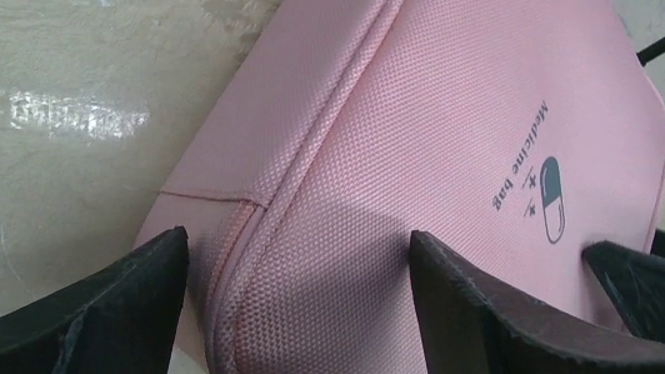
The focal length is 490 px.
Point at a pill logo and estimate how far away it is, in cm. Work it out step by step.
Position in the image: (550, 171)
Edge pixels: (548, 158), (556, 241)
Size in pixels = √((556 - 548)² + (241 - 158)²) = 83 px
Physical size ≈ 3.7 cm
Distance from the camera = focal length · physical size / size in pixels = 490 · 3.7 / 83 = 21.8 cm
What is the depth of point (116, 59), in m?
0.191
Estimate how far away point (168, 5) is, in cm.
20.4
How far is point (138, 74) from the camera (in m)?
0.196
